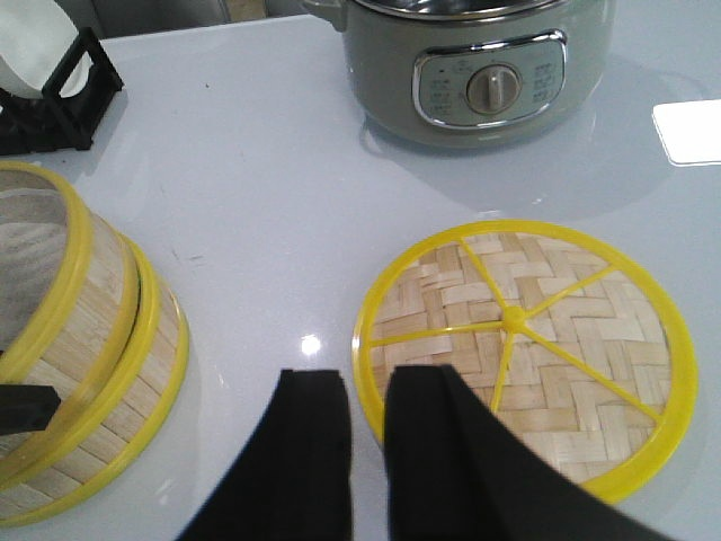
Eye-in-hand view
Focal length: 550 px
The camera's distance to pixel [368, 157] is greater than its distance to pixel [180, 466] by 16.4 cm.
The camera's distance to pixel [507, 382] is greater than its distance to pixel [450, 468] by 26.2 cm.
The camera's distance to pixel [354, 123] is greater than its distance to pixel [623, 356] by 23.0 cm.
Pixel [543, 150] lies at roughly 51.3 cm from the camera.
